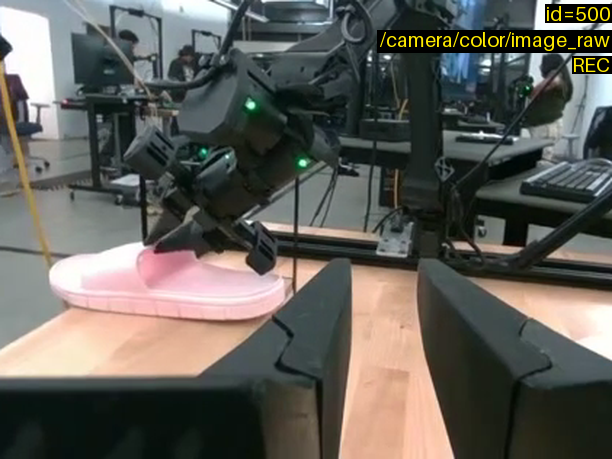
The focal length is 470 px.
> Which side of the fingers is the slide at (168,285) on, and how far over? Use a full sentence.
To line the gripper up with the slide at (168,285), it needs to move 19.6 cm to the left.
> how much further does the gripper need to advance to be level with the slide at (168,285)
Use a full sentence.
The forward offset of the slide at (168,285) from the gripper's fingertips along the gripper's pointing direction is 33.3 cm.
